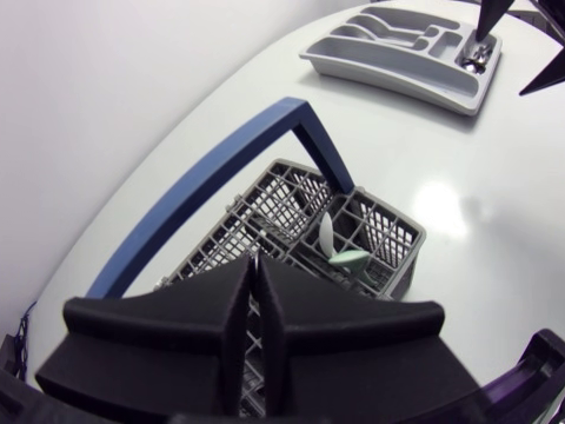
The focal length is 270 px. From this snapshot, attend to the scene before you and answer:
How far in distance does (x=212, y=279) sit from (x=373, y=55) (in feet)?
1.700

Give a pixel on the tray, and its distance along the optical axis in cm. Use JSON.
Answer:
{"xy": [359, 53], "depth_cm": 45.3}

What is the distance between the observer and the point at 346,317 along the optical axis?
1.75 inches

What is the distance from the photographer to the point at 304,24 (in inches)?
30.52

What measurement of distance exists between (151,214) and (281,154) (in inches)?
13.15

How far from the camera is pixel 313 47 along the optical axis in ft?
1.573

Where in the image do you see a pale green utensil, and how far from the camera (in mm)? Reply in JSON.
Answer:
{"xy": [346, 256], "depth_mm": 142}

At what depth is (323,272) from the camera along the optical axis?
17.7cm

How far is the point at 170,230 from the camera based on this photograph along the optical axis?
0.346 feet

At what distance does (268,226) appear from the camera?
221 millimetres

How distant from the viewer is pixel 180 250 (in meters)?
0.402

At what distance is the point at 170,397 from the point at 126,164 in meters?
0.722

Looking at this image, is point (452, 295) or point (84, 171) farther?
point (84, 171)

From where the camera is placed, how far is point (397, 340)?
0.142ft

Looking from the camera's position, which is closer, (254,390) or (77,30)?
(254,390)

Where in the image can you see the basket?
[383,230]

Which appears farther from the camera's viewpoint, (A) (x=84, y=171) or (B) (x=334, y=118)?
(A) (x=84, y=171)

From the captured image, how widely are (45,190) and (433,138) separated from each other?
2.699ft

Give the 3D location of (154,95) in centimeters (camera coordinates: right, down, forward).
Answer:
(-32.4, -29.7, 58.2)

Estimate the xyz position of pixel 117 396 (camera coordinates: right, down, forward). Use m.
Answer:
(-0.022, 0.027, 0.026)
